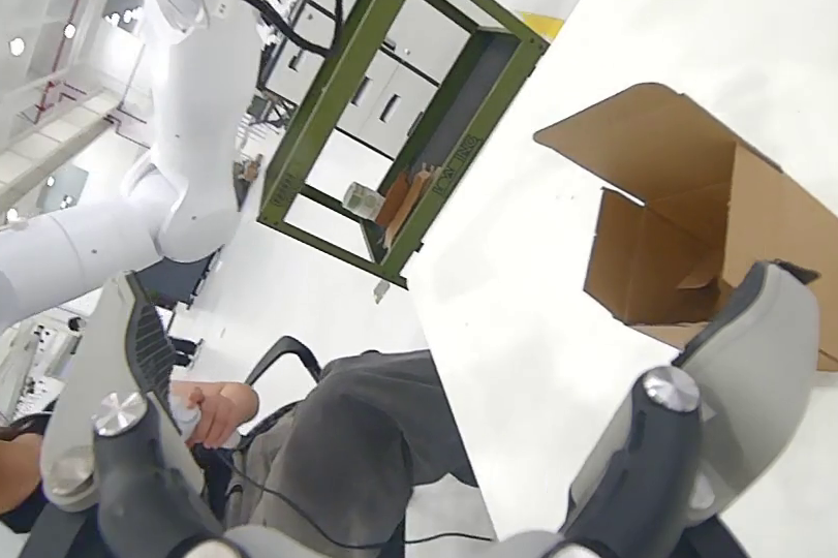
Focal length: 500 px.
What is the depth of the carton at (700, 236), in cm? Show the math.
True size ~ 12.0 cm
Edges: (632, 327), (763, 154)
Apparent size = sqrt((763 - 632)**2 + (327 - 154)**2) = 217 px
Distance = focal length * true size / apparent size = 500 * 12.0 / 217 = 27.6 cm
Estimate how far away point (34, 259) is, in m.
0.433
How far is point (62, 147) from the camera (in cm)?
503.3
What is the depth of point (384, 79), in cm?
170.7
